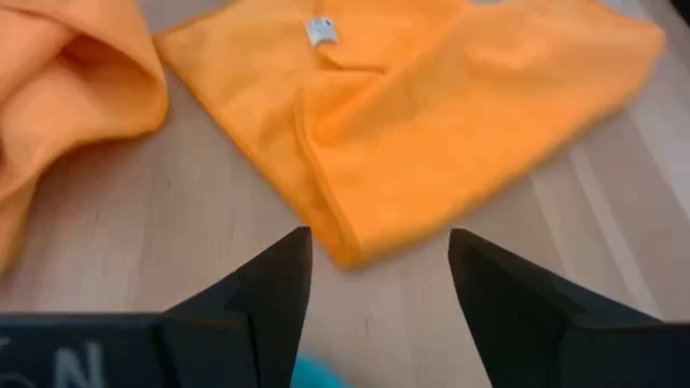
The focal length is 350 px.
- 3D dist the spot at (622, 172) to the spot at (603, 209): 3.6cm
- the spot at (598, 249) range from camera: 20.5cm
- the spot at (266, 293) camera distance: 6.7cm
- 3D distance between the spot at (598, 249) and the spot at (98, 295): 27.8cm
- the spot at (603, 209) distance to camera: 21.7cm
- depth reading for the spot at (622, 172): 23.0cm
